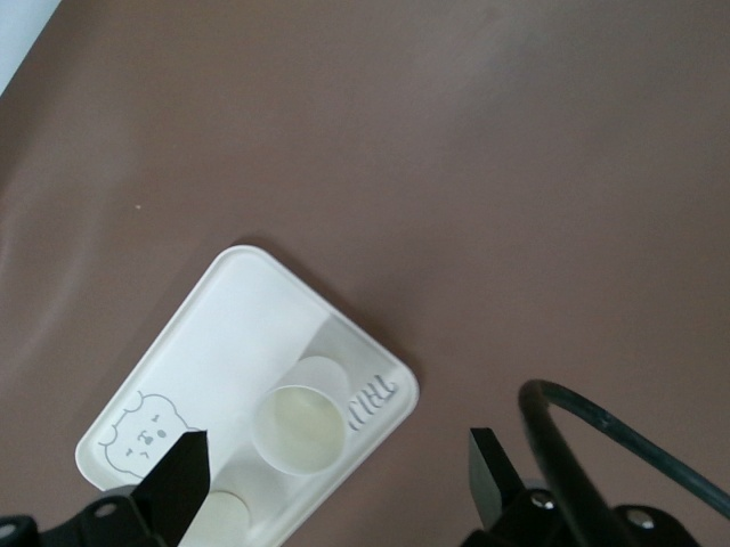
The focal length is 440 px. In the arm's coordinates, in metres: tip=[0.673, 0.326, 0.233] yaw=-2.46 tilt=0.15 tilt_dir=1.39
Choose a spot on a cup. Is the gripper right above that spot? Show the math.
Cup: pixel (294, 418)
Where the gripper would land: (382, 288)
Gap right in the image ≈ -0.067 m
Gap up in the image ≈ -0.094 m
Image right, in the arm's axes = (cos(yaw), sin(yaw)) = (cos(-2.46), sin(-2.46)) = (-0.777, -0.630)
Image up, in the arm's axes = (-sin(yaw), cos(yaw)) = (0.630, -0.777)
Move = gap right * image right + gap up * image up = -0.067 * (-0.777, -0.630) + (-0.094) * (0.630, -0.777) = (-0.007, 0.115) m
New position = tip + move = (0.673, 0.326) + (-0.007, 0.115) = (0.666, 0.441) m
Distance to move = sqrt((-0.007)^2 + 0.115^2) = 0.115 m
Lined up (within 0.02 m)? 0.115 >= 0.02, so no
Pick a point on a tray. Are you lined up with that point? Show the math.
Tray: pixel (249, 319)
Where the gripper would land: (382, 288)
Gap right in the image ≈ -0.120 m
Gap up in the image ≈ -0.029 m
Image right, in the arm's axes = (cos(yaw), sin(yaw)) = (cos(-2.46), sin(-2.46)) = (-0.777, -0.630)
Image up, in the arm's axes = (-sin(yaw), cos(yaw)) = (0.630, -0.777)
Move = gap right * image right + gap up * image up = -0.120 * (-0.777, -0.630) + (-0.029) * (0.630, -0.777) = (0.075, 0.098) m
New position = tip + move = (0.673, 0.326) + (0.075, 0.098) = (0.748, 0.424) m
Distance to move = sqrt(0.075^2 + 0.098^2) = 0.123 m
Lined up (within 0.02 m)? 0.123 >= 0.02, so no
